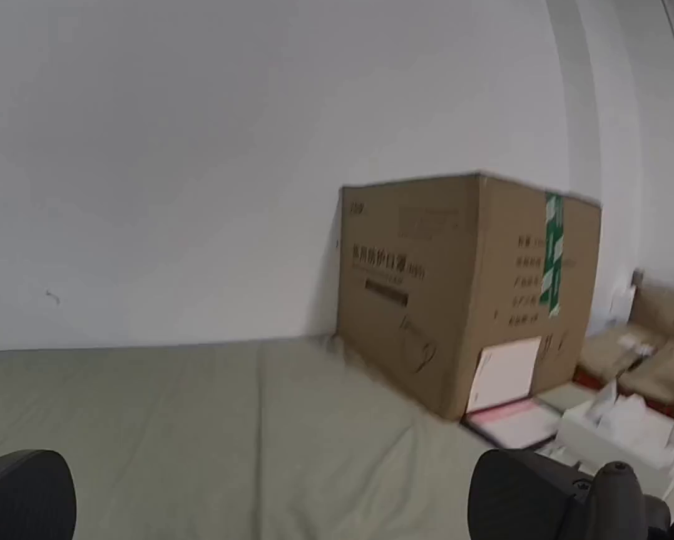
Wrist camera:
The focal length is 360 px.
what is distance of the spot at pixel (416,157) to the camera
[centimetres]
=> approximately 125.1 centimetres
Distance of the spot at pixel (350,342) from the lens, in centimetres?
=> approximately 112.5 centimetres
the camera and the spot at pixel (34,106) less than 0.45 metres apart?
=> no
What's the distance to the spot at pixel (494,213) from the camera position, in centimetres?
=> approximately 64.6 centimetres
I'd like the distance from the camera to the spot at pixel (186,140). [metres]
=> approximately 0.932 metres
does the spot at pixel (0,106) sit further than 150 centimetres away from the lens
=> no
